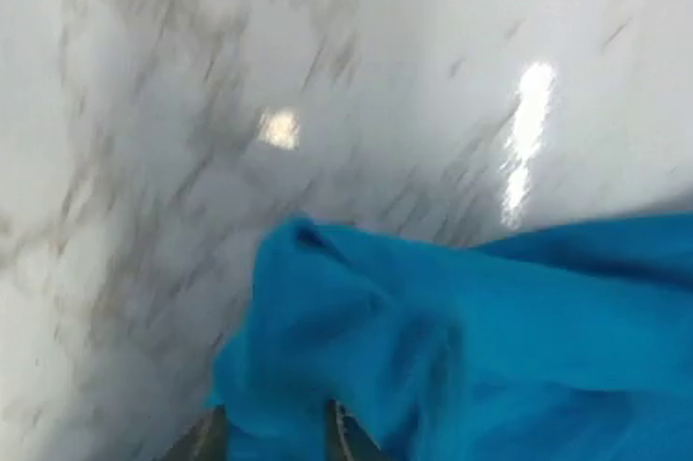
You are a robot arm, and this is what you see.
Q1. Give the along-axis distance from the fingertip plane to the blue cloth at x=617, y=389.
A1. around 8.5 centimetres

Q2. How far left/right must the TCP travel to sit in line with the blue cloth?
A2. 13.6 centimetres right

